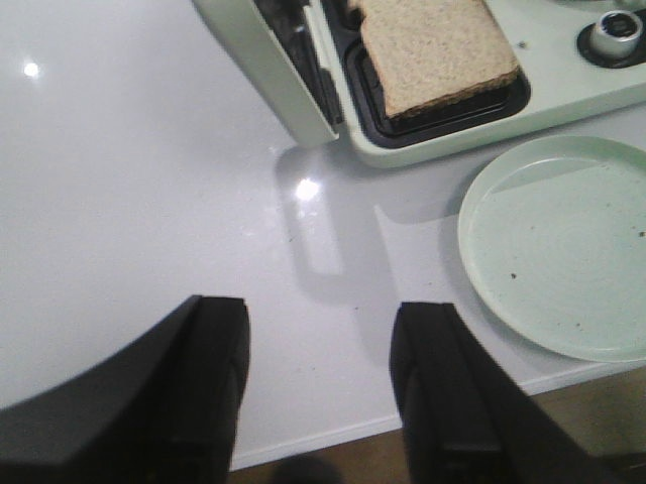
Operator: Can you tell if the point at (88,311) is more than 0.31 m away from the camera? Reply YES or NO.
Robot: YES.
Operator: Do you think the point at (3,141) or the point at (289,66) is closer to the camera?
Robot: point at (289,66)
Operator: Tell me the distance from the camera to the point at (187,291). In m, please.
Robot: 0.444
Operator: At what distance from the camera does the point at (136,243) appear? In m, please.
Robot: 0.474
